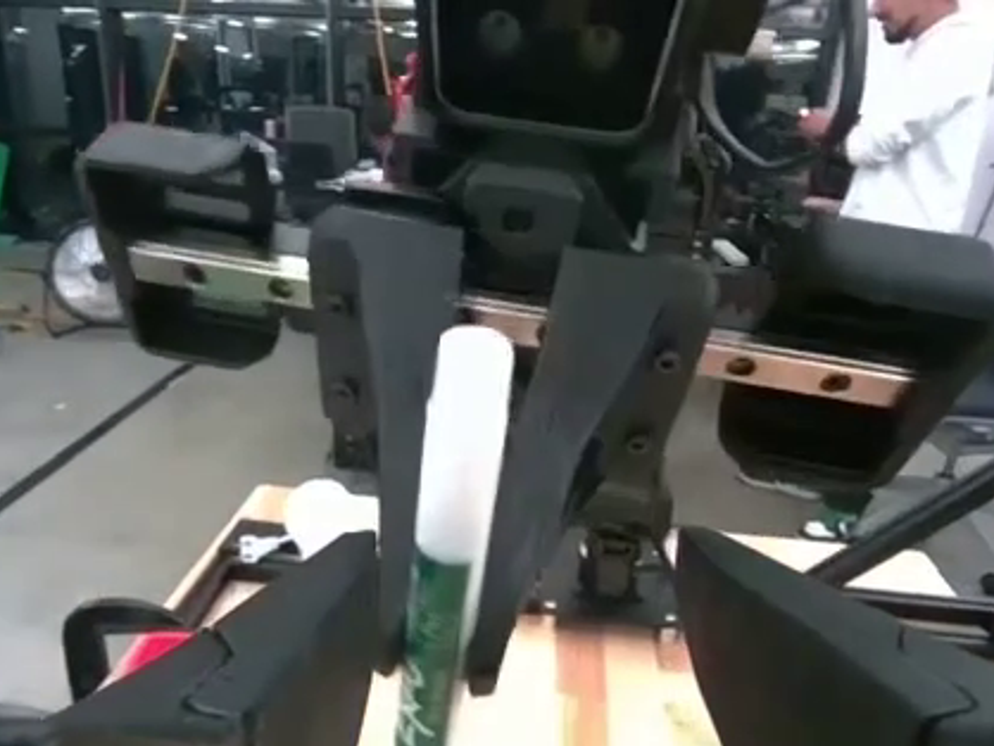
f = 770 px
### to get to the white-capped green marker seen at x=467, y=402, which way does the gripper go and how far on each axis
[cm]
left by 1.0, up by 2.7, back by 0.6

